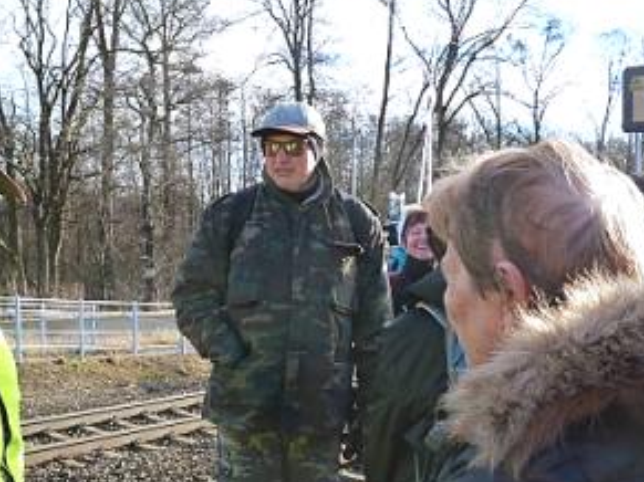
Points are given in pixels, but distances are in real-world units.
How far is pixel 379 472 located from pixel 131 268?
45228mm

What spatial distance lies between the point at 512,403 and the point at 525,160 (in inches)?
17.8

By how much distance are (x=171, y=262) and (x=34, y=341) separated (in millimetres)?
24343

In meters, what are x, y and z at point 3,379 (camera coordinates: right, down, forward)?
(-0.69, 0.30, 2.11)

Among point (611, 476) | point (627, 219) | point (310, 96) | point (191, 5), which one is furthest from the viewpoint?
point (310, 96)

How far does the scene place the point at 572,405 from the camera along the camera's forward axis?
1.32m

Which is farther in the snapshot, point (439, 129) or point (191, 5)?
point (439, 129)

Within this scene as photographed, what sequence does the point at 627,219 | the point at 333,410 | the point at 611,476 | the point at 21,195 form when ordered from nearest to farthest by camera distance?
the point at 611,476 < the point at 627,219 < the point at 21,195 < the point at 333,410

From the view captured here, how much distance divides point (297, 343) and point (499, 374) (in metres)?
2.65

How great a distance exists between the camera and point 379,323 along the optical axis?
14.0ft

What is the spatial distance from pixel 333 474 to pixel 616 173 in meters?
2.76

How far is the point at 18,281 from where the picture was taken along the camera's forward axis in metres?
36.0

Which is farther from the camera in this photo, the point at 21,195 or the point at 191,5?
the point at 191,5

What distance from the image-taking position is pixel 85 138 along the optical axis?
35.9m

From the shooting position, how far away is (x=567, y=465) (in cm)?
128

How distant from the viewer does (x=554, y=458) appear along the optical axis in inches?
50.8

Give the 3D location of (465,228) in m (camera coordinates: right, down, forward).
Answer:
(0.22, -0.02, 1.65)

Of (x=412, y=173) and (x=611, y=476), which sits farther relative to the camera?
(x=412, y=173)

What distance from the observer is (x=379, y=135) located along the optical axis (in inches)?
1754

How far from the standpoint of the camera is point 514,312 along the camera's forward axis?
1593 mm

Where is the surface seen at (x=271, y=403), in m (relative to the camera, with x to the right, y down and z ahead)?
(-0.20, 0.65, 4.02)

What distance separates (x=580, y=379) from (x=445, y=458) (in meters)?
0.42

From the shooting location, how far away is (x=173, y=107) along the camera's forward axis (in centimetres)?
3576
